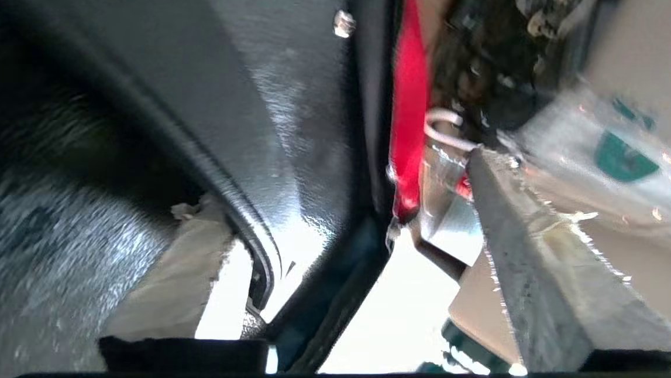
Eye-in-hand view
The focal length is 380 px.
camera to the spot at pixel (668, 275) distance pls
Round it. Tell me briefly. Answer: The spot at pixel (668, 275) sits 54 cm from the camera.
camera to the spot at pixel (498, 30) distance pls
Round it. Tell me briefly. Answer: The spot at pixel (498, 30) sits 50 cm from the camera.
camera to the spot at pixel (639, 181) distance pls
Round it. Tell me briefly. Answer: The spot at pixel (639, 181) sits 46 cm from the camera.
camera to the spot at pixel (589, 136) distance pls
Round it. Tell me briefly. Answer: The spot at pixel (589, 136) sits 48 cm from the camera.
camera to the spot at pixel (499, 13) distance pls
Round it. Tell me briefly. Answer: The spot at pixel (499, 13) sits 48 cm from the camera.
